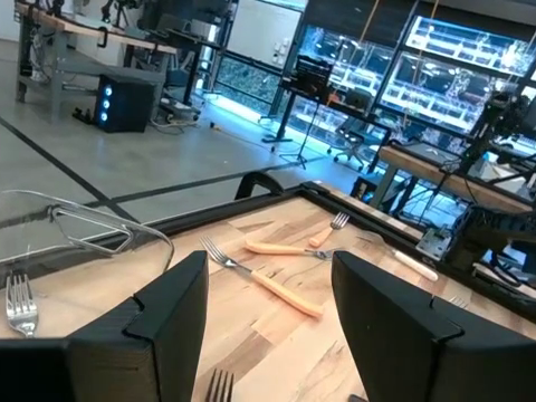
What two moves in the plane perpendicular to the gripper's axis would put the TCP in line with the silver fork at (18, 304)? left: 22 cm, then down: 15 cm
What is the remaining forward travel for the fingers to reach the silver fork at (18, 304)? about 19 cm
